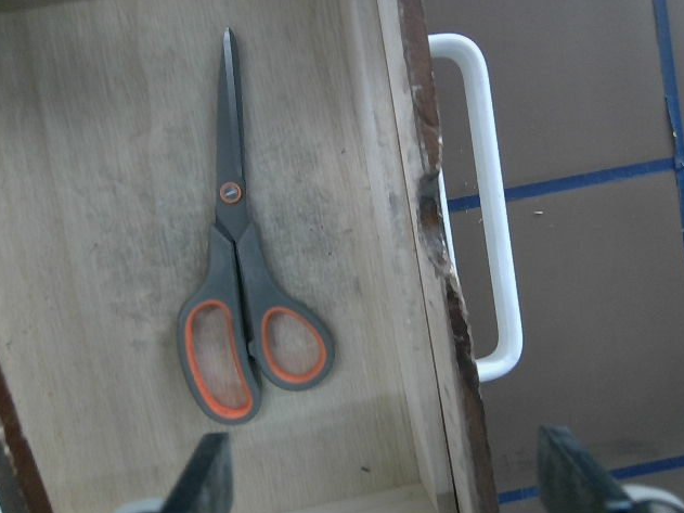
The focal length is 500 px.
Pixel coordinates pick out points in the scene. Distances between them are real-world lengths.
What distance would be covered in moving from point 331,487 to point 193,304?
0.420ft

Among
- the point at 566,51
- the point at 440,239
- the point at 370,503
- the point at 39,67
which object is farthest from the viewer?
the point at 566,51

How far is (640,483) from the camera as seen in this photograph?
41.3 cm

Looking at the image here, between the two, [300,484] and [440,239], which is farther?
[300,484]

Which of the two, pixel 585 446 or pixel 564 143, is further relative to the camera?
pixel 585 446

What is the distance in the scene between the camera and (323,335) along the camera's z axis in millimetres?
268

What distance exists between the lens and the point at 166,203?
25.8cm

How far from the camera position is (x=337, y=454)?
280 millimetres

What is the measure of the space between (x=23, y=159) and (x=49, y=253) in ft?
0.155

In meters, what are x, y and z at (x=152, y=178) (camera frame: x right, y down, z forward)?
(-0.096, -0.040, 0.256)

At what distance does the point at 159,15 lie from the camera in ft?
0.823

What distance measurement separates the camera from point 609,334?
0.399 m

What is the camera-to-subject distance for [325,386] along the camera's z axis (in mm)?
277

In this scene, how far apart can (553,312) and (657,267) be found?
0.088 metres

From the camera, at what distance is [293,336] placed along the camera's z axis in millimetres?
272

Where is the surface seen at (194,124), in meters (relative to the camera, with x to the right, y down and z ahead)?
(-0.075, -0.067, 0.257)

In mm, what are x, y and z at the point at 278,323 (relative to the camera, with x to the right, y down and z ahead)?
(-34, 36, 270)

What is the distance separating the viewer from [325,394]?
0.277 m

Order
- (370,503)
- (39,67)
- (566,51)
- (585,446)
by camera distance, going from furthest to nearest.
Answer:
(585,446), (566,51), (370,503), (39,67)

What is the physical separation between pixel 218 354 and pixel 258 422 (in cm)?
4.4

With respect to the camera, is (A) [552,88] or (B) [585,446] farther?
(B) [585,446]

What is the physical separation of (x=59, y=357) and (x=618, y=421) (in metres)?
0.407
